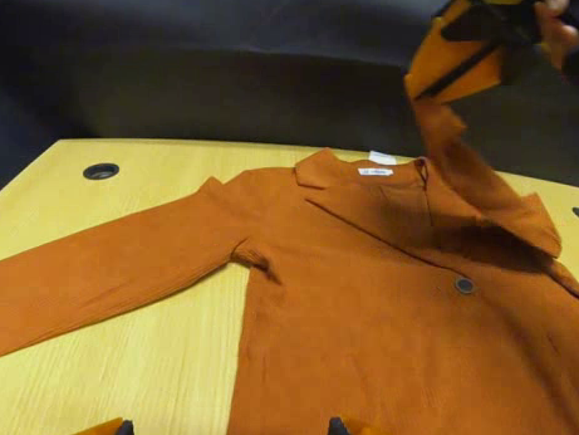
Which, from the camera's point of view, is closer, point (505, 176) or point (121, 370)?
point (121, 370)

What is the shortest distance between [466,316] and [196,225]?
298mm

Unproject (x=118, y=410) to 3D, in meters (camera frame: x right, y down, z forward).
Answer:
(-0.112, 0.145, 0.221)

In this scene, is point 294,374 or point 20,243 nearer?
point 294,374

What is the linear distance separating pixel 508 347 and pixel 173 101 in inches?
22.65

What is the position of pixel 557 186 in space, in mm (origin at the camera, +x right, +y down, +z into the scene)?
(538, -88, 675)

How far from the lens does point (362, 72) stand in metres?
0.545

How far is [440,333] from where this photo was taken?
1.060 ft

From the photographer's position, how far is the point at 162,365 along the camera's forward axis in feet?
0.866

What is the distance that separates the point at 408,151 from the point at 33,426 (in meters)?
0.650

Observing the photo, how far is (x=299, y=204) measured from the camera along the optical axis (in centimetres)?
49.2

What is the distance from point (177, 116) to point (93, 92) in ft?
0.483

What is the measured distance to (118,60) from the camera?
1.720 feet

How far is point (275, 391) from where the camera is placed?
25.5 centimetres

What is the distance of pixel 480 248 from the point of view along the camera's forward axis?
450 millimetres

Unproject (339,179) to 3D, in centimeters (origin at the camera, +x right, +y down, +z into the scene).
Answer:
(7.0, -6.1, 55.5)

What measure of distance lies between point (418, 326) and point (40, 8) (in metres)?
0.680

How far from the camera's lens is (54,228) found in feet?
1.351

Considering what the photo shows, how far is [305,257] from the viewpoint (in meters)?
0.400

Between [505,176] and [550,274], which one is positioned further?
[505,176]

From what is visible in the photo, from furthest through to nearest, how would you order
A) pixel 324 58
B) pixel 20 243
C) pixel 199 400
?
pixel 324 58 > pixel 20 243 > pixel 199 400

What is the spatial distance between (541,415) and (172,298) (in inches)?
13.44

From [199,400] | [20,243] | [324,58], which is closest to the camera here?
[199,400]
